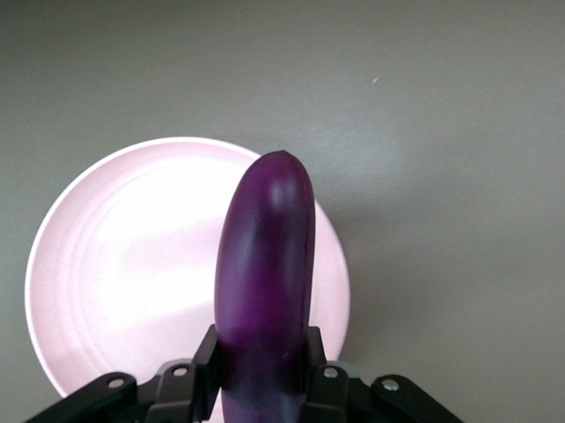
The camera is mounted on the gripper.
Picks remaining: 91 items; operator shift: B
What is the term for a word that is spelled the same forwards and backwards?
Such a word is called a palindrome.
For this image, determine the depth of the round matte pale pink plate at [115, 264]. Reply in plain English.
The round matte pale pink plate at [115, 264] lies at roughly 22.3cm from the camera.
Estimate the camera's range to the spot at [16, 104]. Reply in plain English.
Along the camera's viewing axis, the spot at [16, 104] is 22.6cm out.
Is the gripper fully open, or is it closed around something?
The gripper is closed around a purple eggplant.
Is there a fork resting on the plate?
No, there is no fork on the plate.
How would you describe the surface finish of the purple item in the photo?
Its surface is smooth and glossy, with visible light reflections.
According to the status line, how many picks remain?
91 items
